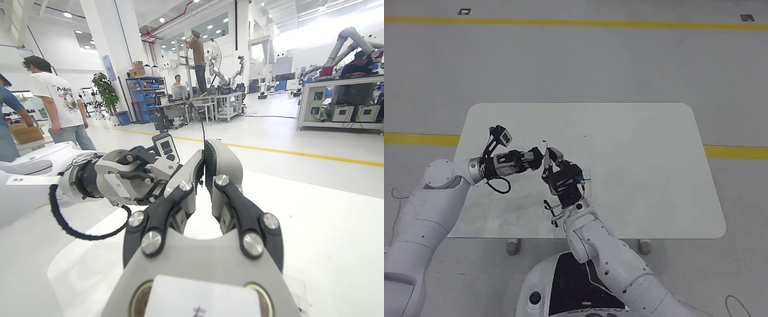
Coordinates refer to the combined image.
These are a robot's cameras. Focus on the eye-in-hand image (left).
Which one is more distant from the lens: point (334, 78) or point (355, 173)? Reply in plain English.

Of point (334, 78) and point (355, 173), the one with the larger depth is point (334, 78).

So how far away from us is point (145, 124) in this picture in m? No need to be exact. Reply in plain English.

The camera depth at point (145, 124) is 4.8 m.

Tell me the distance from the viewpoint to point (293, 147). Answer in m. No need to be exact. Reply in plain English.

The picture puts point (293, 147) at a depth of 2.2 m.

